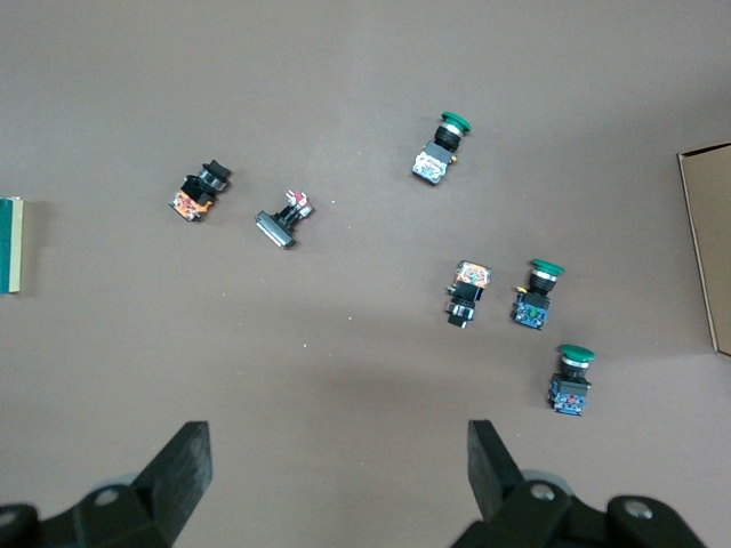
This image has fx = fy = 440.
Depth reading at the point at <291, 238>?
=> About 527 mm
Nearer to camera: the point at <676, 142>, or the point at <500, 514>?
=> The point at <500, 514>
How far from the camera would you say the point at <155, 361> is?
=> About 574 mm
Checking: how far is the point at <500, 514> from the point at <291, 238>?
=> About 455 mm
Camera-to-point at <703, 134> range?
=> About 510 mm
